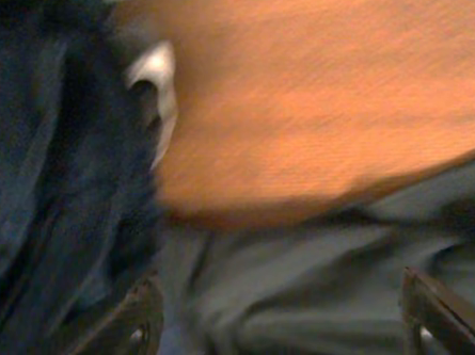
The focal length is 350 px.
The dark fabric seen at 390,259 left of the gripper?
nope
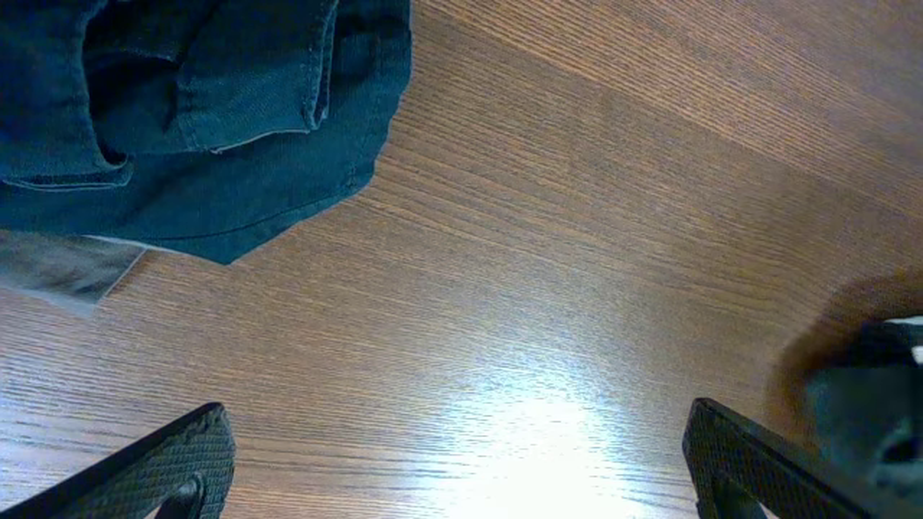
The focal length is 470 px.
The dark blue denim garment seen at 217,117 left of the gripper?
yep
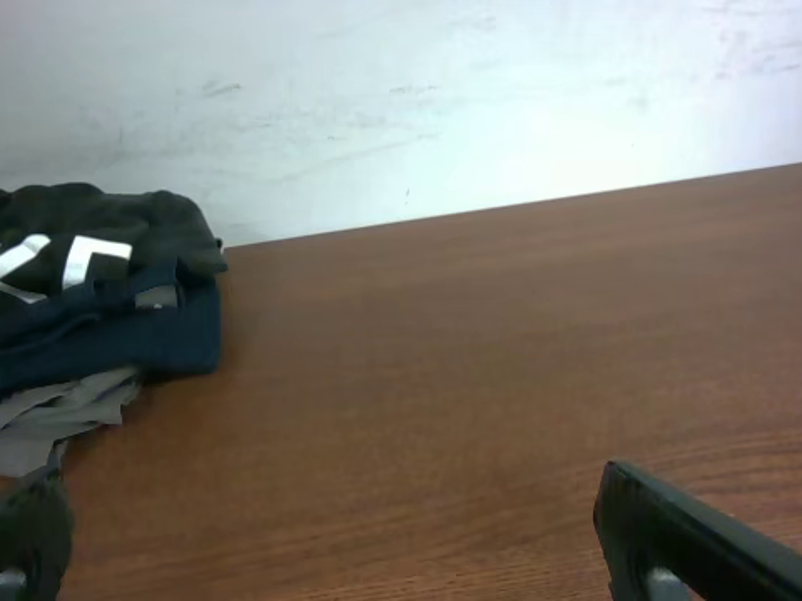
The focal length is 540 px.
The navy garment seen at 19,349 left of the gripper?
yep
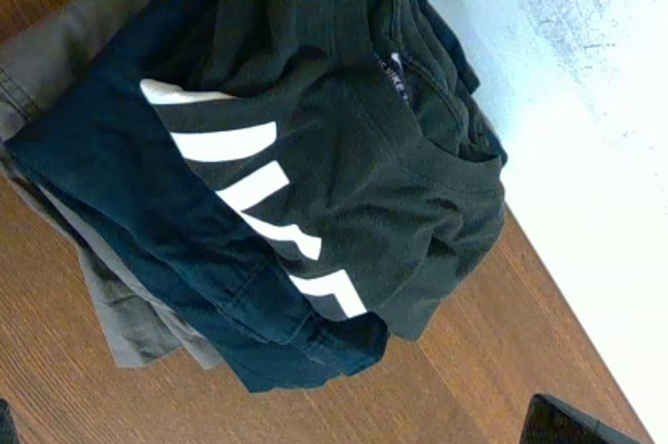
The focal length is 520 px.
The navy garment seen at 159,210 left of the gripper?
yep
